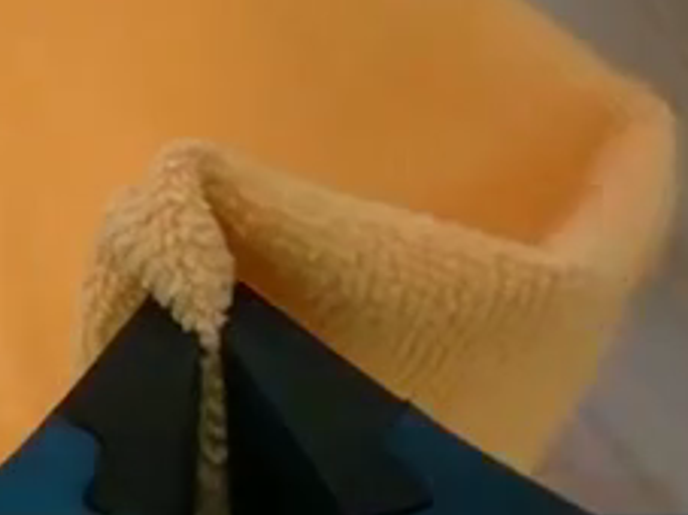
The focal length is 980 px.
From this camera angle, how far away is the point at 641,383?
0.567ft

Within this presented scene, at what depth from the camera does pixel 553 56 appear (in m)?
0.156

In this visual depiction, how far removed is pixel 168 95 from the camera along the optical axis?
0.170 m

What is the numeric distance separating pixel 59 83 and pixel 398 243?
0.306 ft

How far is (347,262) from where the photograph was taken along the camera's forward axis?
10.6cm

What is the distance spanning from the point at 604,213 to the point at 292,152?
5.0cm

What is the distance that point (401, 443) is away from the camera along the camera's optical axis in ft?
0.239

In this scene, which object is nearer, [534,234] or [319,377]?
[319,377]

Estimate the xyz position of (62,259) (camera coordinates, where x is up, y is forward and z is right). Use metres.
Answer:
(-0.001, 0.182, -0.053)

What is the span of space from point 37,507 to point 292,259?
48 mm

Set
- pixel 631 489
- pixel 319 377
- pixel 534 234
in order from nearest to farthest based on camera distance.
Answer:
pixel 319 377, pixel 534 234, pixel 631 489

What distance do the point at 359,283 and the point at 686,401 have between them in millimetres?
84

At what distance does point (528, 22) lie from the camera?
157 mm

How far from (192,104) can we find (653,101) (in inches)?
2.80

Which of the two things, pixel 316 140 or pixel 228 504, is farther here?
pixel 316 140

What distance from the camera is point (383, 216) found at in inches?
4.30

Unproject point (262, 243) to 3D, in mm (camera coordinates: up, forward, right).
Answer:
(1, 101, -9)

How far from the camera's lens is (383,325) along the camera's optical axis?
111 millimetres

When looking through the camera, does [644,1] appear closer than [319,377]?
No

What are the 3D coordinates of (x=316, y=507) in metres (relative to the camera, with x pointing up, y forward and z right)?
(-0.017, 0.069, -0.002)

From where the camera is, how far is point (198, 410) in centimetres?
8.0

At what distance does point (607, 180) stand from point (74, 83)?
0.091 meters

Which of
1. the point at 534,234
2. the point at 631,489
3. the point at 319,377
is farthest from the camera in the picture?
the point at 631,489
